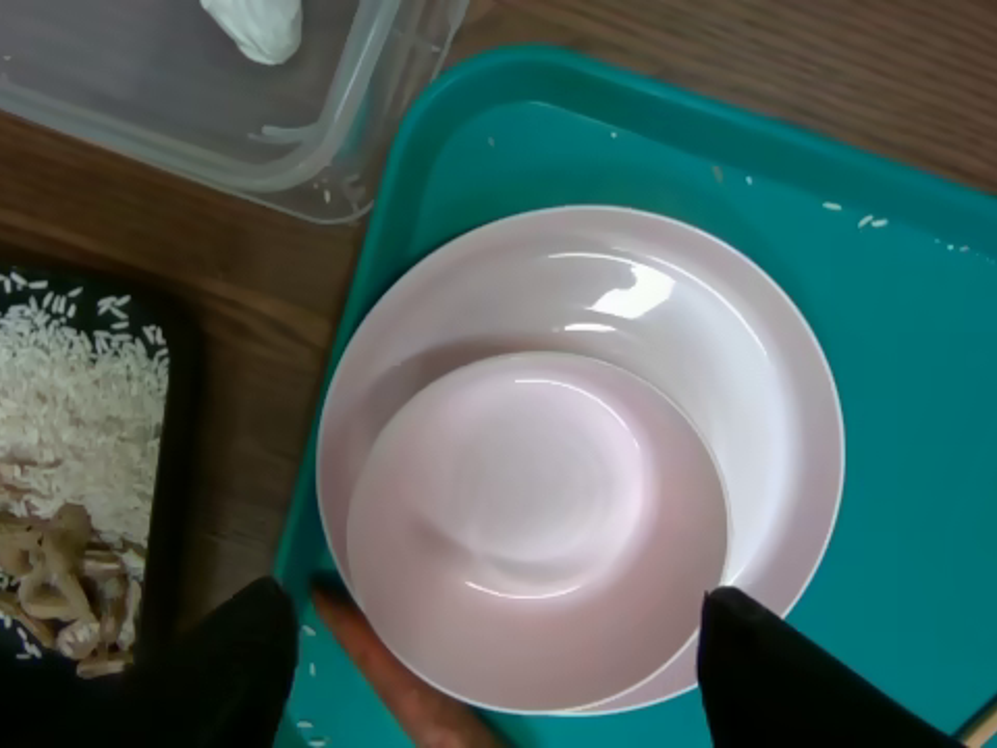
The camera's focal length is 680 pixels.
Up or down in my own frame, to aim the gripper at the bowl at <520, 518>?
Move down.
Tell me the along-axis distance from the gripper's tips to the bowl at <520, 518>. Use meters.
I'd say 0.135 m.
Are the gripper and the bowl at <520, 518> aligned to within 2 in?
no
